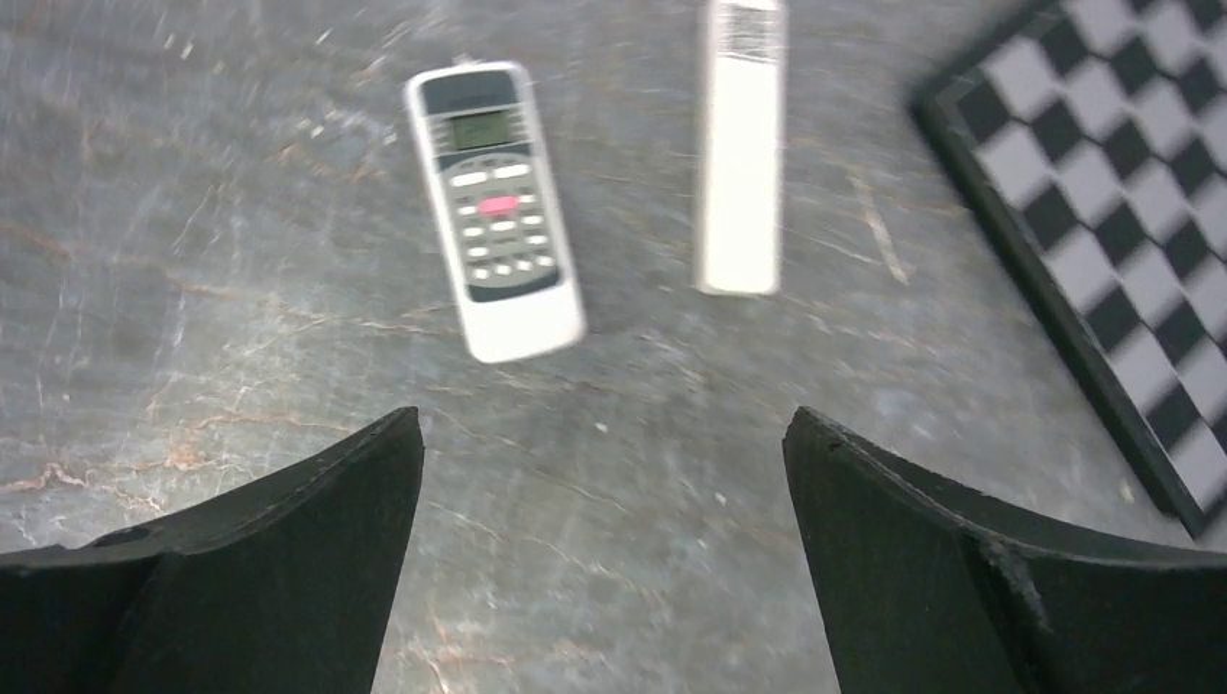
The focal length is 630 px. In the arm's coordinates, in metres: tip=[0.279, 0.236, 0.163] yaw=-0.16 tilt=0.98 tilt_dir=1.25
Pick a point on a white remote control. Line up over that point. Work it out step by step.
White remote control: pixel (470, 101)
Going straight down, the gripper lands at: (534, 409)
Offset right in the picture ≈ -0.031 m
Offset up in the picture ≈ 0.138 m
Picture right, in the arm's axes = (cos(yaw), sin(yaw)) = (cos(-0.16), sin(-0.16)) = (0.987, -0.159)
Picture up, in the arm's axes = (-sin(yaw), cos(yaw)) = (0.159, 0.987)
Move = offset right * picture right + offset up * picture up = -0.031 * (0.987, -0.159) + 0.138 * (0.159, 0.987) = (-0.009, 0.141) m
Target = tip + move = (0.279, 0.236) + (-0.009, 0.141) = (0.270, 0.377) m
Length of the move = sqrt((-0.009)^2 + 0.141^2) = 0.141 m
Lined up before moving (within 0.02 m)? 0.141 >= 0.02, so no
